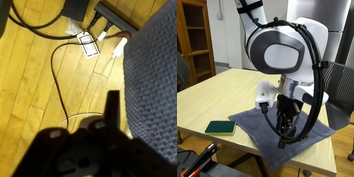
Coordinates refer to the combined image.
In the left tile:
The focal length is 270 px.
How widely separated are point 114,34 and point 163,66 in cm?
74.5

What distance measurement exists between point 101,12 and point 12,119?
1.700 feet

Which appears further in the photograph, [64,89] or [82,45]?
[64,89]

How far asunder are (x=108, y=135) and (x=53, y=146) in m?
0.021

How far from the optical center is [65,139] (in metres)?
0.109

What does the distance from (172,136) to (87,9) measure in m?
0.773

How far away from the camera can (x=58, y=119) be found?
1.030m

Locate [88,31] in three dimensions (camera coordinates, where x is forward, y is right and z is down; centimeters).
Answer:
(91.8, 0.0, -19.6)

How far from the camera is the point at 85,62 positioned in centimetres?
95.7

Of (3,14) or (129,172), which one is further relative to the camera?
(3,14)

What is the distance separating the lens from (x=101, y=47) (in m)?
0.933

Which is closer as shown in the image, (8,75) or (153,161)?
(153,161)

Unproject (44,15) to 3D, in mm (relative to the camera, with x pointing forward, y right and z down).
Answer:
(932, -146, -250)

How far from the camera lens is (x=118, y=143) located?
4.02 inches

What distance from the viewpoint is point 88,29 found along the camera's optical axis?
0.916 m

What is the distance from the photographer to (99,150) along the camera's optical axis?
10.9cm

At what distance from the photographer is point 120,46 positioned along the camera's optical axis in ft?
2.983
